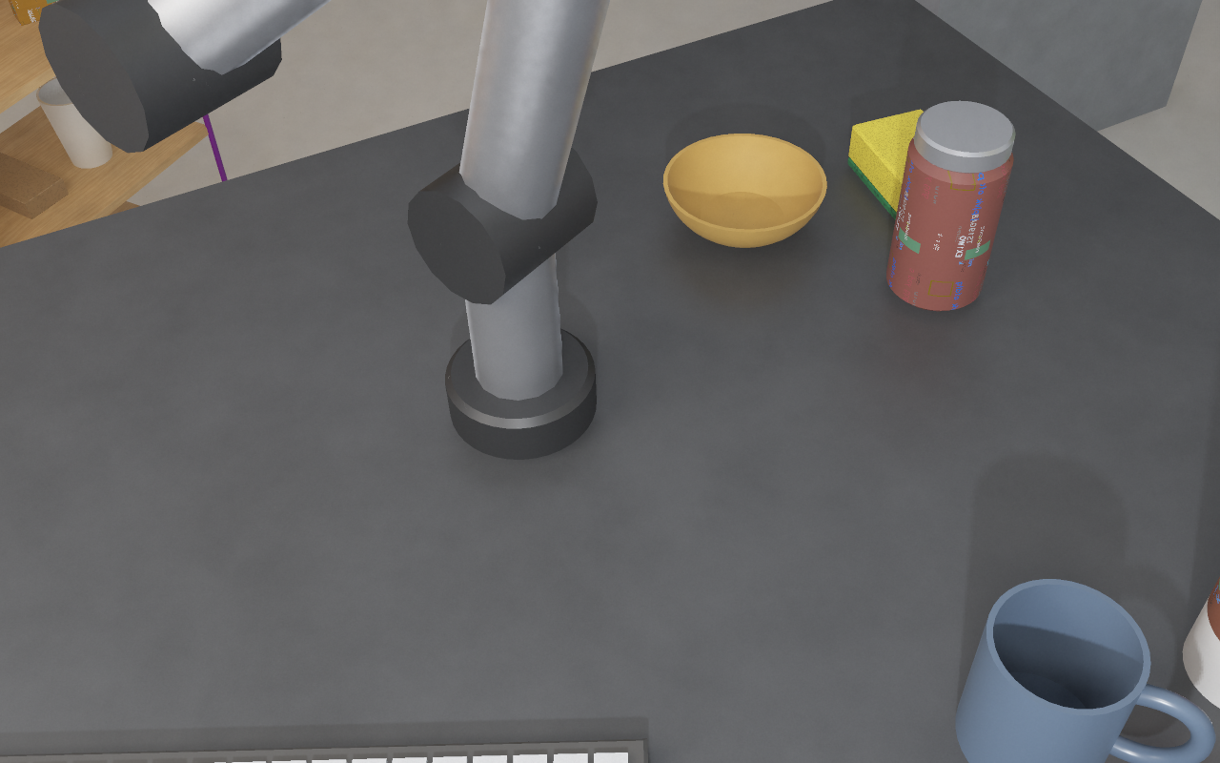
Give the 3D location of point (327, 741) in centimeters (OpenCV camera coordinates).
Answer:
(-13.9, 17.7, 62.1)

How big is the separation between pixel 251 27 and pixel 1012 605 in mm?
422

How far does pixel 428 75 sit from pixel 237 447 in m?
1.870

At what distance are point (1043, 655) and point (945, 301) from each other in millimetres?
268

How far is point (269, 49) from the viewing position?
0.559 meters

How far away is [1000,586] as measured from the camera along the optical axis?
2.216 ft

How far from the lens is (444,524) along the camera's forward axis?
28.09 inches

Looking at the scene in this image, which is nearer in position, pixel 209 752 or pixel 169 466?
pixel 209 752

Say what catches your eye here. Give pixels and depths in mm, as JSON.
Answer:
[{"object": "jar", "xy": [950, 204], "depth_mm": 759}, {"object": "bowl", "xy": [744, 189], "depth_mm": 915}]

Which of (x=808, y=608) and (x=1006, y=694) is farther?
(x=808, y=608)

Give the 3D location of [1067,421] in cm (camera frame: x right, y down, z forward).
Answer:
(27.5, 2.4, 75.7)

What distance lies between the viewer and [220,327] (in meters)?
0.832

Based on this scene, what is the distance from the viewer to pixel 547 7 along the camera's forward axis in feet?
1.710

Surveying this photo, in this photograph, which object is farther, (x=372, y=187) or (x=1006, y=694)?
(x=372, y=187)

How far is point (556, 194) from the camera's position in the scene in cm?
63.6

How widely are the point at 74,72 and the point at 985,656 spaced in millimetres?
472

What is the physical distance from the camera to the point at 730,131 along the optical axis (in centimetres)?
97.6

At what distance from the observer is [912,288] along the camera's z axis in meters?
0.815
